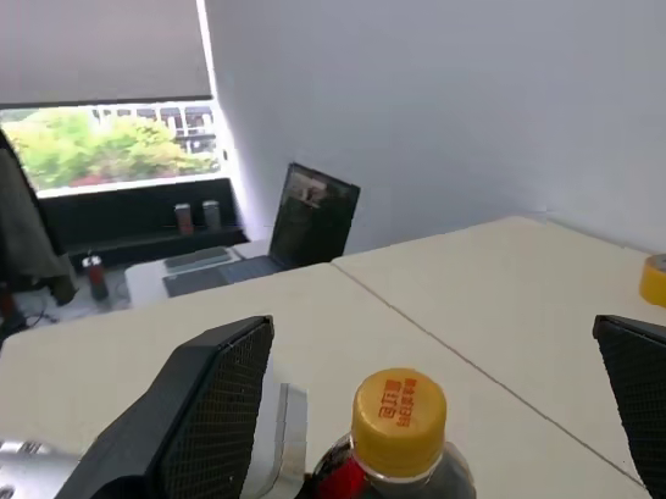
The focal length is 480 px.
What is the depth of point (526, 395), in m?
0.395
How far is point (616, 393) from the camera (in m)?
0.097
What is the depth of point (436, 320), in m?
0.518
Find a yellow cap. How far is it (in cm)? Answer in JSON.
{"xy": [399, 406], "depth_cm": 14.8}
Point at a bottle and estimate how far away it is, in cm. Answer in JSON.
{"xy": [392, 498], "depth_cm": 15.3}
